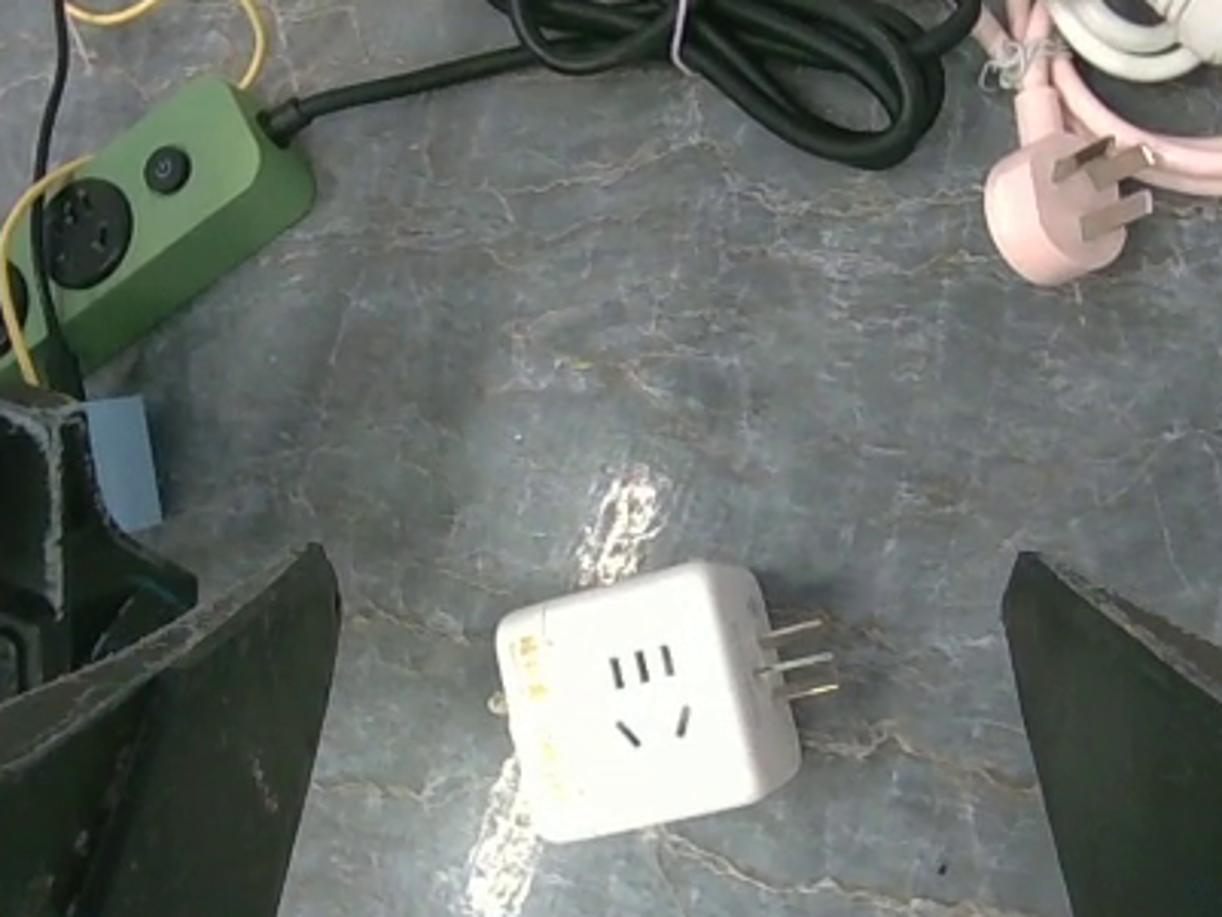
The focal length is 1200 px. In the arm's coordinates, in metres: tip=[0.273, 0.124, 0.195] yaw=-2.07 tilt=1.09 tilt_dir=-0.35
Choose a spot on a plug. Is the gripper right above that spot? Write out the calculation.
Plug: at (1052, 205)
Spot straight below the gripper: (868, 625)
Offset right in the image ~ 0.055 m
Offset up in the image ~ 0.100 m
Image right, in the arm's axes = (cos(yaw), sin(yaw)) = (cos(-2.07), sin(-2.07)) = (-0.479, -0.878)
Image up, in the arm's axes = (-sin(yaw), cos(yaw)) = (0.878, -0.479)
Move = offset right * image right + offset up * image up = 0.055 * (-0.479, -0.878) + 0.100 * (0.878, -0.479) = (0.061, -0.096) m
Goal = tip + move = (0.273, 0.124) + (0.061, -0.096) = (0.334, 0.028) m
Length of the move = sqrt(0.061**2 + (-0.096)**2) = 0.114 m
Lined up (within 0.02 m)? 0.114 >= 0.02, so no
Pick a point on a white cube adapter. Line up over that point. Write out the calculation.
White cube adapter: at (647, 690)
Spot straight below the gripper: (868, 625)
Offset right in the image ~ -0.044 m
Offset up in the image ~ -0.016 m
Image right, in the arm's axes = (cos(yaw), sin(yaw)) = (cos(-2.07), sin(-2.07)) = (-0.479, -0.878)
Image up, in the arm's axes = (-sin(yaw), cos(yaw)) = (0.878, -0.479)
Move = offset right * image right + offset up * image up = -0.044 * (-0.479, -0.878) + (-0.016) * (0.878, -0.479) = (0.007, 0.046) m
Goal = tip + move = (0.273, 0.124) + (0.007, 0.046) = (0.280, 0.170) m
Length of the move = sqrt(0.007**2 + 0.046**2) = 0.047 m
Lined up before the move (within 0.02 m)? 0.047 >= 0.02, so no
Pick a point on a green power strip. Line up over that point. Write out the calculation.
Green power strip: at (193, 190)
Spot straight below the gripper: (868, 625)
Offset right in the image ~ -0.200 m
Offset up in the image ~ 0.136 m
Image right, in the arm's axes = (cos(yaw), sin(yaw)) = (cos(-2.07), sin(-2.07)) = (-0.479, -0.878)
Image up, in the arm's axes = (-sin(yaw), cos(yaw)) = (0.878, -0.479)
Move = offset right * image right + offset up * image up = -0.200 * (-0.479, -0.878) + 0.136 * (0.878, -0.479) = (0.215, 0.110) m
Goal = tip + move = (0.273, 0.124) + (0.215, 0.110) = (0.488, 0.234) m
Length of the move = sqrt(0.215**2 + 0.110**2) = 0.242 m
Lined up before the move (within 0.02 m)? 0.242 >= 0.02, so no
